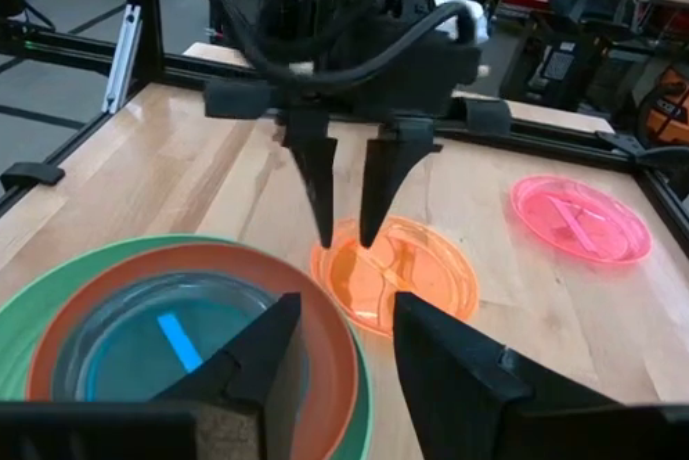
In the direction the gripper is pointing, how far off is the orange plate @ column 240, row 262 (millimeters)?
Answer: Approximately 220mm.
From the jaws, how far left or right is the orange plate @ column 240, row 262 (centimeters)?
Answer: 5.9cm to the left.
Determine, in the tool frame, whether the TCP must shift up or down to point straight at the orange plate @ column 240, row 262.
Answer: Down.
